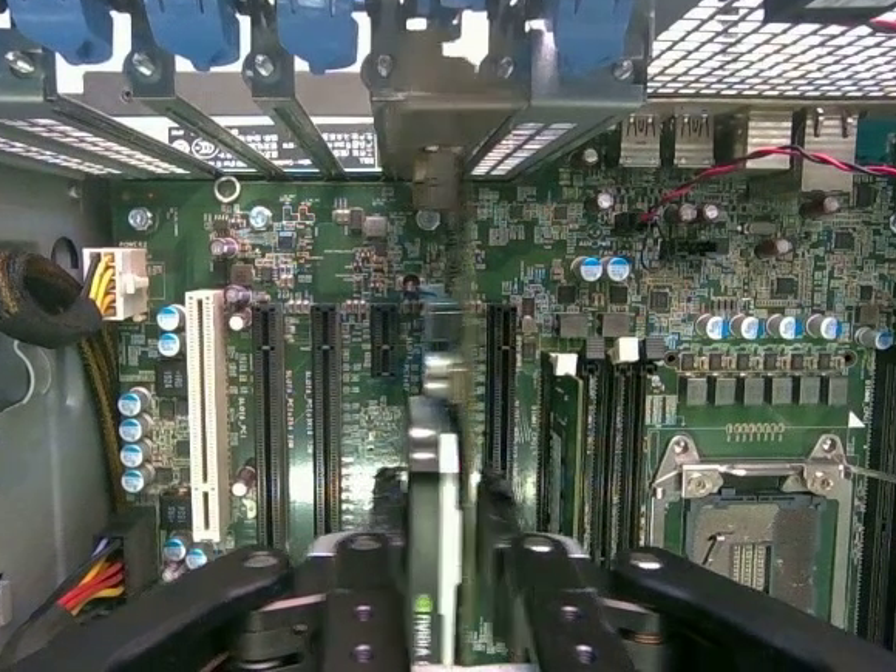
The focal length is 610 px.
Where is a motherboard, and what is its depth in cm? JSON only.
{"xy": [671, 369], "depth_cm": 21.9}
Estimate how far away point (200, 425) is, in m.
0.207
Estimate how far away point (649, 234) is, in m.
0.213
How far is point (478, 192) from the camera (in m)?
0.213
